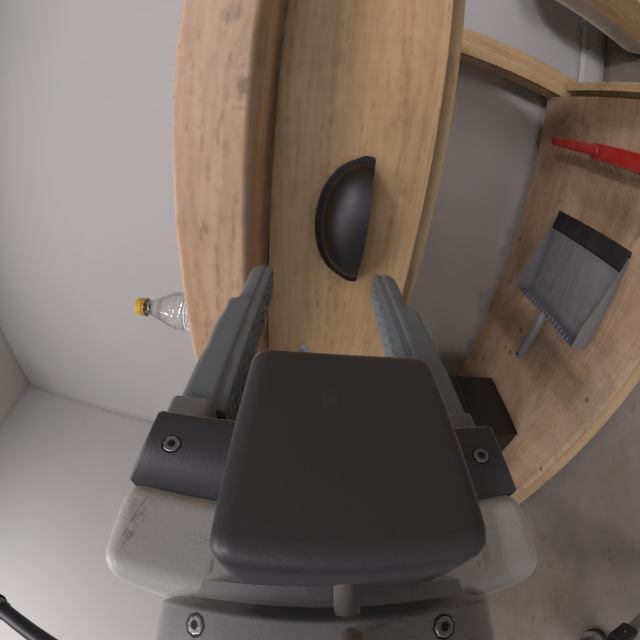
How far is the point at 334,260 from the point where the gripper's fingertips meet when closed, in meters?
0.069

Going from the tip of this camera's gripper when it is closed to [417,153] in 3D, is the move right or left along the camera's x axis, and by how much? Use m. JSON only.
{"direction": "right", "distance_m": 0.070}

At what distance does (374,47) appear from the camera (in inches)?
5.94

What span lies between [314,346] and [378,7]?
300mm

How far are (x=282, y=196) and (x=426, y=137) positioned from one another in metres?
0.118

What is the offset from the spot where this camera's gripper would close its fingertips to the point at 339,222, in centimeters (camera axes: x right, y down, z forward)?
(1.2, -4.8, 4.0)

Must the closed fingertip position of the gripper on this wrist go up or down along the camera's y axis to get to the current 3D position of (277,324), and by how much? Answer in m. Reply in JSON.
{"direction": "down", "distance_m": 0.024}

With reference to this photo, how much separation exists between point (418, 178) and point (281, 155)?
0.103 meters

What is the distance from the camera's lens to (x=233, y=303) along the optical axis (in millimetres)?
125

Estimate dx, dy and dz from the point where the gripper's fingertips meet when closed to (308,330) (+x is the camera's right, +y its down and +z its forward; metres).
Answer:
(-0.013, 0.030, 0.121)

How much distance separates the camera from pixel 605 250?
390 mm

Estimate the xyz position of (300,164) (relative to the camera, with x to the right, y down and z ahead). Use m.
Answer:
(-0.014, -0.114, 0.205)

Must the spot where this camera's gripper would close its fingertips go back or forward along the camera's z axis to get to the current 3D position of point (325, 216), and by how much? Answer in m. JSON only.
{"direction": "forward", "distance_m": 0.048}

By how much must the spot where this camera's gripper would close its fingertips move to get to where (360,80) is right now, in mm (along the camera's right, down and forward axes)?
(26, -147, -1)

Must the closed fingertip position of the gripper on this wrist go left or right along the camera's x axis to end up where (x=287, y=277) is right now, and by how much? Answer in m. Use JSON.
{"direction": "left", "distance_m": 0.029}

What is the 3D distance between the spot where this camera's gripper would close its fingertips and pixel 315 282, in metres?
0.093

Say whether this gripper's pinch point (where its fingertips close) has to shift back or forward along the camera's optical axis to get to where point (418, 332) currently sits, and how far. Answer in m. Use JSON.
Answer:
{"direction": "back", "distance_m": 0.051}

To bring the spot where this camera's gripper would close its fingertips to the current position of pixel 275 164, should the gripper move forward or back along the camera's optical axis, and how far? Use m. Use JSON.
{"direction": "forward", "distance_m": 0.037}

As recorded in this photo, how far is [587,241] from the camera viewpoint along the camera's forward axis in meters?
0.439

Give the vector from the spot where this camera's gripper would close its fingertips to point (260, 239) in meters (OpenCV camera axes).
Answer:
(-0.047, -0.042, 0.058)
